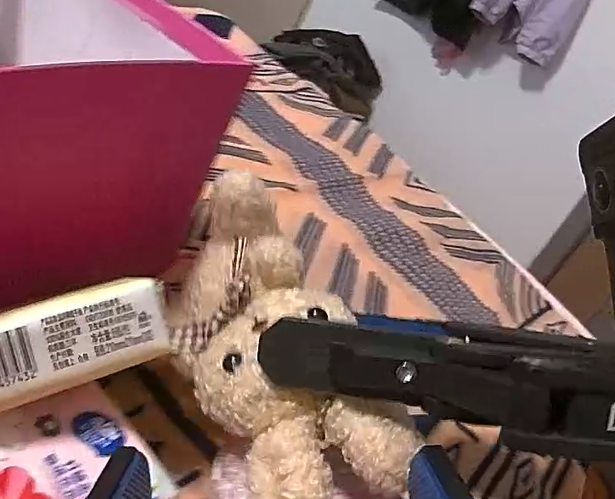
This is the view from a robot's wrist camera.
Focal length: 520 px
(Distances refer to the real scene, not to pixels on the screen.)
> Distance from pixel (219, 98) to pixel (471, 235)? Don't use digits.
Thirty-two centimetres.
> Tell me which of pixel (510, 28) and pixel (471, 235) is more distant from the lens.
Pixel (510, 28).
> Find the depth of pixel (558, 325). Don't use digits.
Forty-one centimetres.
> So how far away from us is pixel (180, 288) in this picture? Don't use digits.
Twenty-four centimetres.
